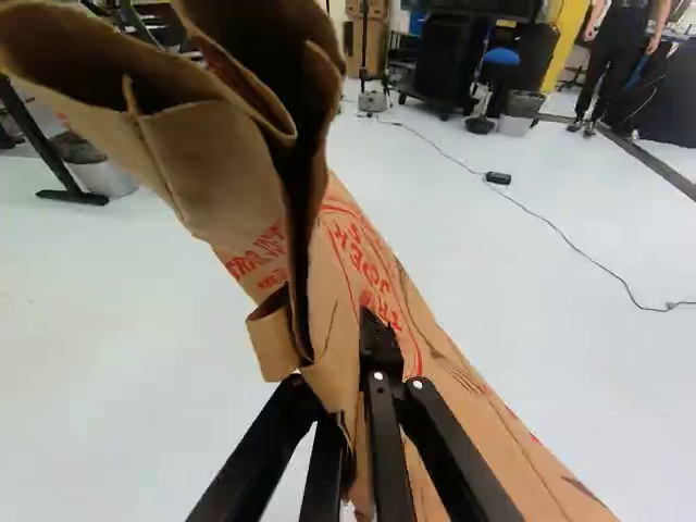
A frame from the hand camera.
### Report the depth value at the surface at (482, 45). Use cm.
274.0 centimeters

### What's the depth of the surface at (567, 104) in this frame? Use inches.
157.8 inches

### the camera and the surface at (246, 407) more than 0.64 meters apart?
yep

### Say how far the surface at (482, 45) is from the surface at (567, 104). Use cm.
235.8 centimeters

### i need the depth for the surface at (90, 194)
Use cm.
166.4 centimeters

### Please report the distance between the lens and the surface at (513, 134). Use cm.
290.3 centimeters

